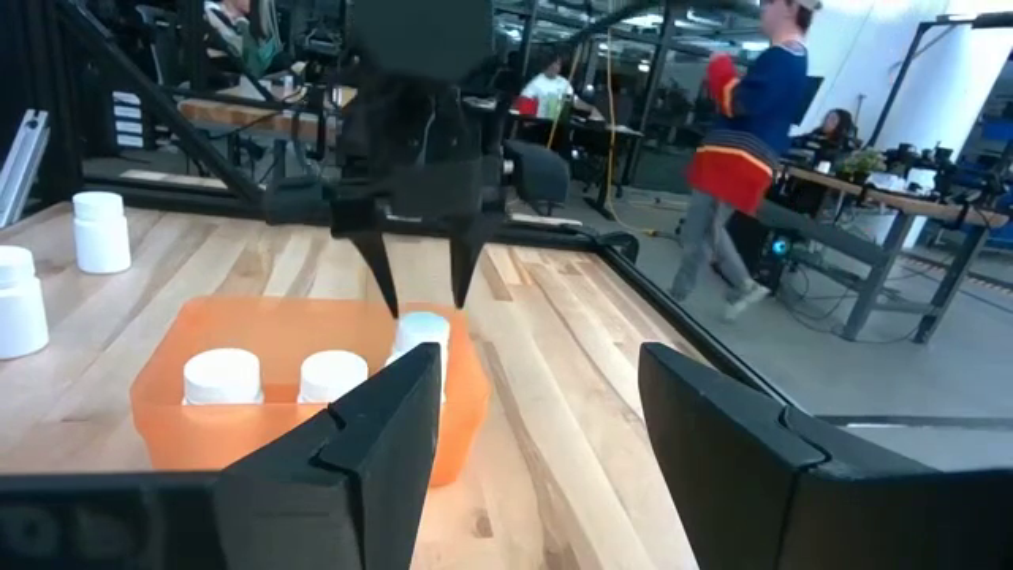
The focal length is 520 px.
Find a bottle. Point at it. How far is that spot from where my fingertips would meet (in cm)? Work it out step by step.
Where the fingertips would meet: at (552, 372), depth ≈ 10.9 cm
Bottle: at (100, 220), depth ≈ 47.0 cm
Forward = object depth - fingertip depth = 47.0 - 10.9 = 36.1 cm
Right of the fingertips ≈ -38.1 cm
Down from the fingertips ≈ -7.7 cm
Total distance = √(forward² + right² + down²) = √(36.1² + (-38.1)² + (-7.7)²) = 53.0 cm
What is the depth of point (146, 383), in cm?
26.2
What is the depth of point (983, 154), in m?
3.13
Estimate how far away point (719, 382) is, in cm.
8.2
